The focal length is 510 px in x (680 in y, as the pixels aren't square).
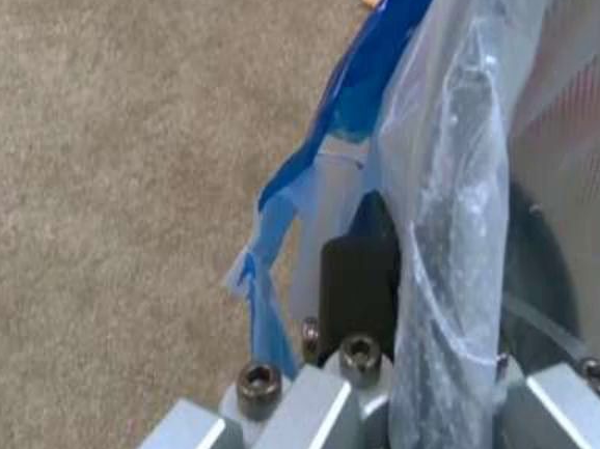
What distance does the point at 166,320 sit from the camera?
0.39m

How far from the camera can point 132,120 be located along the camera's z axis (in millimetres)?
434

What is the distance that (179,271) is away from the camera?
404 millimetres

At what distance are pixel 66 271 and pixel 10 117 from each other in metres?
0.11

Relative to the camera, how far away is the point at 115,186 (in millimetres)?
417

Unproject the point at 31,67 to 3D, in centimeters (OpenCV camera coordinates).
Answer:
(-22.1, -9.7, 43.6)

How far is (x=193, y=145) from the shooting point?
43.5 cm

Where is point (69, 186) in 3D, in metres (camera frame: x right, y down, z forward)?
(-0.180, -0.023, 0.412)

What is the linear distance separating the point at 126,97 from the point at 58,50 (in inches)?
2.55

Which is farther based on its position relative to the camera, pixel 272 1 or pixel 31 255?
pixel 272 1

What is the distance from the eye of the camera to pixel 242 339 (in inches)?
15.57

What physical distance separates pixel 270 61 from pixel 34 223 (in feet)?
0.71

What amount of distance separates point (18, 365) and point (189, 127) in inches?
7.31

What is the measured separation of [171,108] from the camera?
0.44 metres

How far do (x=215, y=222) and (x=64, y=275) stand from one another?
11.4 centimetres

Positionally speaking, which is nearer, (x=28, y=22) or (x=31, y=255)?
(x=31, y=255)

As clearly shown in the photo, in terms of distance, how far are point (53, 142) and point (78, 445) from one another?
0.589ft

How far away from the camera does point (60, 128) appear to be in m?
0.42

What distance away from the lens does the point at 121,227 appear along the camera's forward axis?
16.07 inches

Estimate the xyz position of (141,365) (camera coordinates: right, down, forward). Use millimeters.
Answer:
(-115, 78, 381)
